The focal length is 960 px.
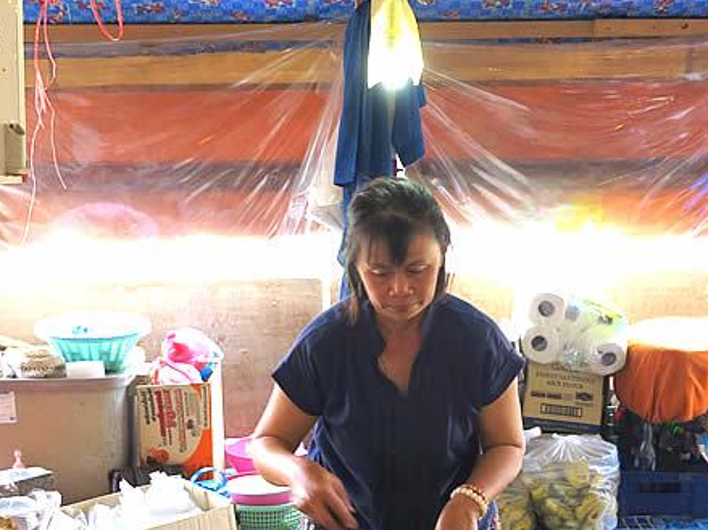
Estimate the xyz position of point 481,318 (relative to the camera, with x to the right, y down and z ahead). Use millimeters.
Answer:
(340, 144, 2640)

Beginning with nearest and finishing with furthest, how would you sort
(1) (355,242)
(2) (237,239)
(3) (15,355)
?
(1) (355,242) → (3) (15,355) → (2) (237,239)

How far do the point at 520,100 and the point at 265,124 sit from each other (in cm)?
139

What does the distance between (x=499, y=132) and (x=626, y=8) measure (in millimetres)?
948

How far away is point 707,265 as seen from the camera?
575 cm

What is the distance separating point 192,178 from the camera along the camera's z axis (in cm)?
536

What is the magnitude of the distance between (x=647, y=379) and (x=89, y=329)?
9.03 ft

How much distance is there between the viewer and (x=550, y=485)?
4.61 m

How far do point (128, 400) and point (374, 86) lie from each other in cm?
198

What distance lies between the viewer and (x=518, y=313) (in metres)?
5.19

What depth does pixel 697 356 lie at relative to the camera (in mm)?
4738

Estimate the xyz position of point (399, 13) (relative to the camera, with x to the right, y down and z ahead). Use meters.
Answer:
(0.17, -0.99, 3.90)

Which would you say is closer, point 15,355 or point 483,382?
point 483,382

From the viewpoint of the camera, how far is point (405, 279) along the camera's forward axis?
241 cm

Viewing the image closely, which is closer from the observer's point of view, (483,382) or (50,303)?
(483,382)

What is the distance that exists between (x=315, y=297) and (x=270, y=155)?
0.85 metres

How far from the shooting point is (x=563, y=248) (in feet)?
18.3

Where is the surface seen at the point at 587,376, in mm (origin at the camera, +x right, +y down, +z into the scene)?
(1132, 546, 4824)

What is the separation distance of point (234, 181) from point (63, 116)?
1004 millimetres

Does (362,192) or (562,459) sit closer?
(362,192)

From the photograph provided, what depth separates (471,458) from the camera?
2642 millimetres

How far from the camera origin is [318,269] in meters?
5.52

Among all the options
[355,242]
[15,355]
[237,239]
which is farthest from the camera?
[237,239]
